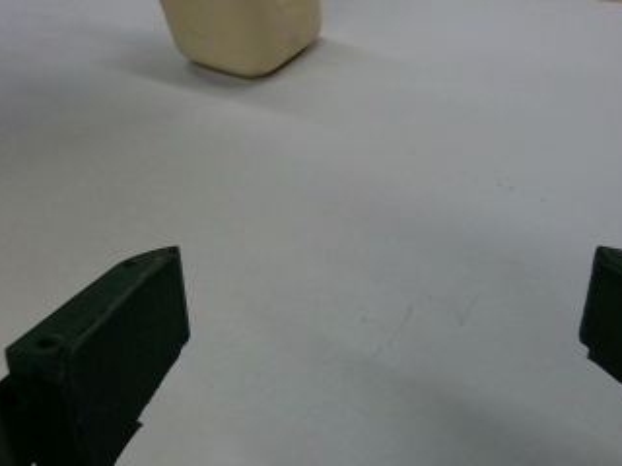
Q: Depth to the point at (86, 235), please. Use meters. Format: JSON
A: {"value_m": 0.197}
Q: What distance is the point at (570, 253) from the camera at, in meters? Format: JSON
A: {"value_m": 0.158}
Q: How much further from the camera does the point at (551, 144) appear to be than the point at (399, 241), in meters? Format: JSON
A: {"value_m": 0.029}
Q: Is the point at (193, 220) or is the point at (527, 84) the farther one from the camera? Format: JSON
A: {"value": "point at (527, 84)"}
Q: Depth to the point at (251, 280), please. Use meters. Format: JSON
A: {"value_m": 0.169}
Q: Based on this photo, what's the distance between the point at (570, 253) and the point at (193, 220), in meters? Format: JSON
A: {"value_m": 0.160}
